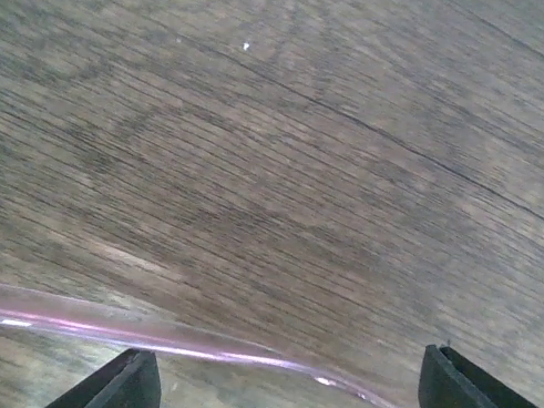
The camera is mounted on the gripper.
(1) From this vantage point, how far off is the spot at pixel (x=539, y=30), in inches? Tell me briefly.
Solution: Maybe 4.6 in.
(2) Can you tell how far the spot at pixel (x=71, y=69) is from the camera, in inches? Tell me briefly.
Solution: Looks like 4.2 in.
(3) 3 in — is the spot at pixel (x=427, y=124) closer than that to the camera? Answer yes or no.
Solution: no
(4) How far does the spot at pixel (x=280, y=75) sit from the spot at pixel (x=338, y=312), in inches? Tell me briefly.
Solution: That's roughly 2.5 in.
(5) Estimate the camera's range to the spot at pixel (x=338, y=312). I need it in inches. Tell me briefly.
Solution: Maybe 4.5 in.
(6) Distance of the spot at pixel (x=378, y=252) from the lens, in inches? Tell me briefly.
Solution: 4.5 in or so.
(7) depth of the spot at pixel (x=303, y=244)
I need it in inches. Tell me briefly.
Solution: It's roughly 4.4 in from the lens.
